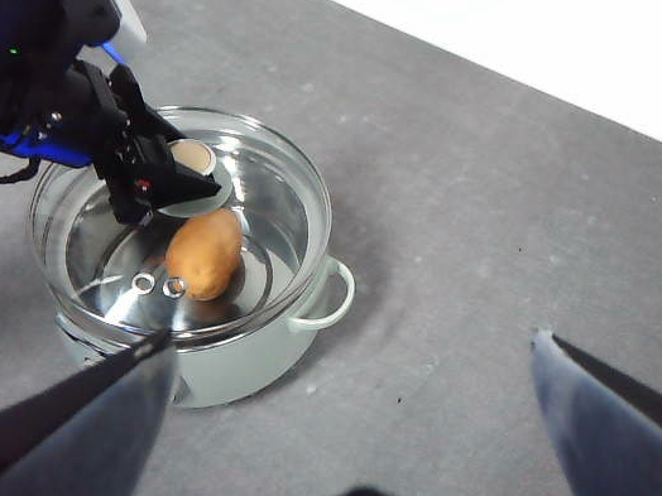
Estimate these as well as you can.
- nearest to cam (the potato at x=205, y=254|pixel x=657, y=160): The potato at x=205, y=254
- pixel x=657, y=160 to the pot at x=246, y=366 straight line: 615mm
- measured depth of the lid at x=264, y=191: 555mm
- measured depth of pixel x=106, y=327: 446mm
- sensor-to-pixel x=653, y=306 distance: 621mm
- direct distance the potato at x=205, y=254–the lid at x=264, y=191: 86mm
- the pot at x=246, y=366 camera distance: 475mm
